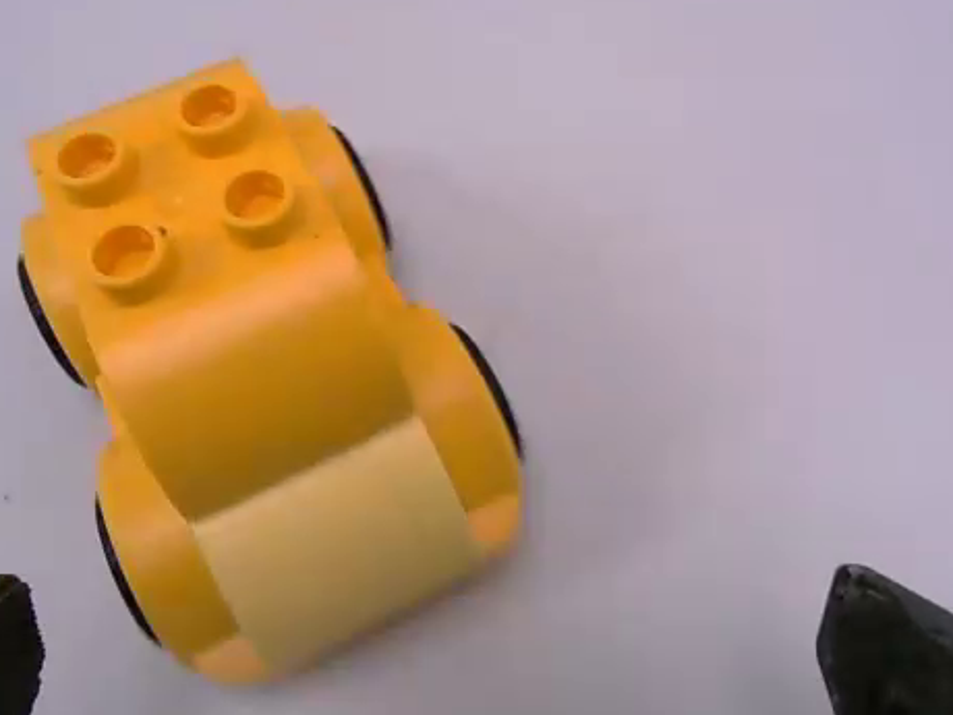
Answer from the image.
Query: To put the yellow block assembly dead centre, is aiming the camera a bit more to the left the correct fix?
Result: Yes
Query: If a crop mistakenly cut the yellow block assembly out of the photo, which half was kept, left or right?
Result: Right
